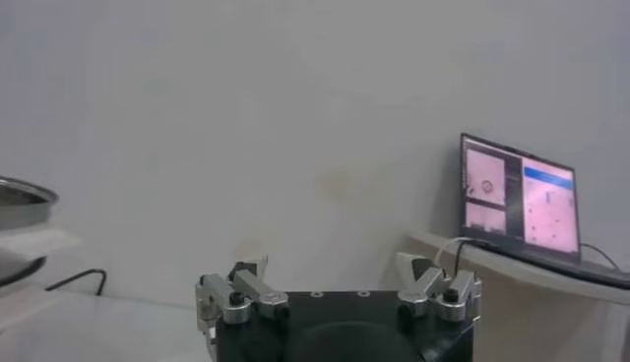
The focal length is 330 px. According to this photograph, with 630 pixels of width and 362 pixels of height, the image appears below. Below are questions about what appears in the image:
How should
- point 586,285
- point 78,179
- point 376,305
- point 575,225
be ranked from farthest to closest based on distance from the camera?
1. point 575,225
2. point 78,179
3. point 586,285
4. point 376,305

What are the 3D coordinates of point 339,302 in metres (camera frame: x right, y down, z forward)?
(0.010, 0.057, 0.158)

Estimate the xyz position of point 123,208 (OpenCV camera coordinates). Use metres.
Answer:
(-0.386, 0.046, 0.642)

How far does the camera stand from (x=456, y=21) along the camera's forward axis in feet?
2.571

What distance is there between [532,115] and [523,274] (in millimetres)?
580

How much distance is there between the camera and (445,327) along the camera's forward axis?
0.467 ft

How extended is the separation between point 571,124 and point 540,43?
22.9cm

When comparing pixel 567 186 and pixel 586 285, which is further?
pixel 567 186

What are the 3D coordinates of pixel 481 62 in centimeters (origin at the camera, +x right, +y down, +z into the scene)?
(40.4, -30.3, 80.3)

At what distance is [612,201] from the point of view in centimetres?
89.3

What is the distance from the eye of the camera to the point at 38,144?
61.0 cm

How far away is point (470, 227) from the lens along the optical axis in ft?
2.285

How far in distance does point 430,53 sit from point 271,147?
0.440 meters

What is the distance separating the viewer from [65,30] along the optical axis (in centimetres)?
61.3

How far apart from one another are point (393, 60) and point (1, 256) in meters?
0.736

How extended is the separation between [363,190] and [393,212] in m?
0.089

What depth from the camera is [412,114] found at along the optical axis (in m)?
0.762

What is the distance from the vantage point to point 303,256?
715mm

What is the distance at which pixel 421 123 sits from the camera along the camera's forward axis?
2.518 ft

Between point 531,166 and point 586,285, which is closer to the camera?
point 586,285

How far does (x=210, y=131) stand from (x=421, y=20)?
1.806ft

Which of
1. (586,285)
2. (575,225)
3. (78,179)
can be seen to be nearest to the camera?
(586,285)

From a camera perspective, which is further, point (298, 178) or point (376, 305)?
point (298, 178)
